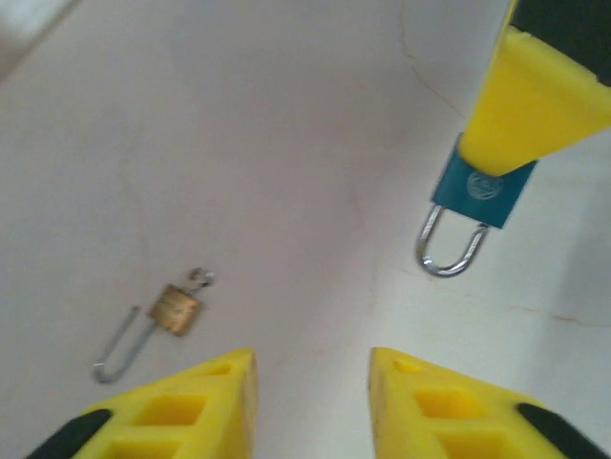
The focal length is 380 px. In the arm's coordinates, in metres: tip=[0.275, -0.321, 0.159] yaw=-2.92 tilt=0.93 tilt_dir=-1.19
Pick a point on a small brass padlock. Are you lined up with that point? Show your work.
Small brass padlock: pixel (177, 309)
Where the gripper would land if lowered straight down: (365, 396)
Error right in the image ≈ -0.120 m
Error up in the image ≈ 0.056 m
Image right, in the arm's axes = (cos(yaw), sin(yaw)) = (cos(-2.92), sin(-2.92)) = (-0.976, -0.220)
Image up, in the arm's axes = (-sin(yaw), cos(yaw)) = (0.220, -0.976)
Move = error right · image right + error up · image up = -0.120 · (-0.976, -0.220) + 0.056 · (0.220, -0.976) = (0.129, -0.028) m
New position = tip + move = (0.275, -0.321) + (0.129, -0.028) = (0.404, -0.349) m
Length of the move = √(0.129² + (-0.028)²) = 0.132 m
Lined up (within 0.02 m)? 0.132 ≥ 0.02, so no
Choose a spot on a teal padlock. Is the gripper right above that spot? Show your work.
Teal padlock: pixel (480, 188)
Where the gripper would land if lowered straight down: (365, 396)
Error right in the image ≈ 0.052 m
Error up in the image ≈ 0.054 m
Image right, in the arm's axes = (cos(yaw), sin(yaw)) = (cos(-2.92), sin(-2.92)) = (-0.976, -0.220)
Image up, in the arm's axes = (-sin(yaw), cos(yaw)) = (0.220, -0.976)
Move = error right · image right + error up · image up = 0.052 · (-0.976, -0.220) + 0.054 · (0.220, -0.976) = (-0.039, -0.064) m
New position = tip + move = (0.275, -0.321) + (-0.039, -0.064) = (0.236, -0.385) m
Length of the move = √((-0.039)² + (-0.064)²) = 0.075 m
Lined up (within 0.02 m)? 0.075 ≥ 0.02, so no
